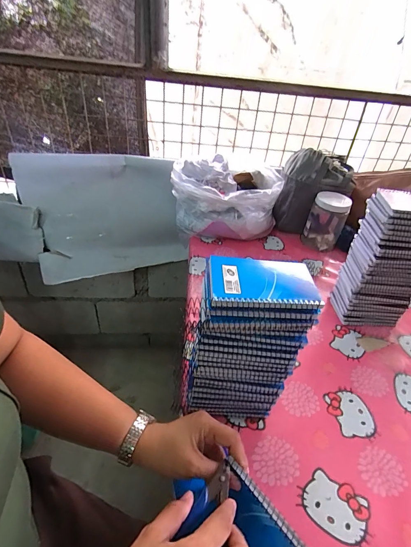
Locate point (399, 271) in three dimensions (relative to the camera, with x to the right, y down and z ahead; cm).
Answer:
(37.9, -0.4, 57.7)

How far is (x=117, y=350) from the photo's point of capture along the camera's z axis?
136.4cm

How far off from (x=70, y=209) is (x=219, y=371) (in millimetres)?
804

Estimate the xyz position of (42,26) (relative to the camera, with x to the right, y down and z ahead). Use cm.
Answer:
(-43.6, -66.2, 77.9)

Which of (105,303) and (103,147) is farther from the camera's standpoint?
(105,303)

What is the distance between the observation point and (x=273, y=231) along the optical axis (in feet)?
3.135

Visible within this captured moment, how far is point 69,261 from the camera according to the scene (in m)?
1.039

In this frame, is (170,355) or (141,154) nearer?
(141,154)

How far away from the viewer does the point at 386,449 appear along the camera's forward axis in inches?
18.68

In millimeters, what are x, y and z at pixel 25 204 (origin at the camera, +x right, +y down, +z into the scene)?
(-560, -217, 935)

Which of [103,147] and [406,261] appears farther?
[103,147]

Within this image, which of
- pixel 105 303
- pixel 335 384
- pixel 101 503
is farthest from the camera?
pixel 105 303

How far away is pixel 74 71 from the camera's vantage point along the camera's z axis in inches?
30.42

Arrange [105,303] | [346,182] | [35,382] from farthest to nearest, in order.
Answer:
[105,303] → [346,182] → [35,382]

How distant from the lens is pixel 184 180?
81.7cm

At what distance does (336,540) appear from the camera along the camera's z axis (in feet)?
1.281

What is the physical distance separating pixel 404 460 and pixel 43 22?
124.5 cm

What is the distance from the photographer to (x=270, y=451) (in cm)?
46.3

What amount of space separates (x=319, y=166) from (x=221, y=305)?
26.09 inches

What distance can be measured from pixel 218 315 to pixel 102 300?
0.988m

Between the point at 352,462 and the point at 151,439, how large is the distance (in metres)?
0.315

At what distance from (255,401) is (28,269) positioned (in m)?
0.967

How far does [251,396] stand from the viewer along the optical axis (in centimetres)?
46.1
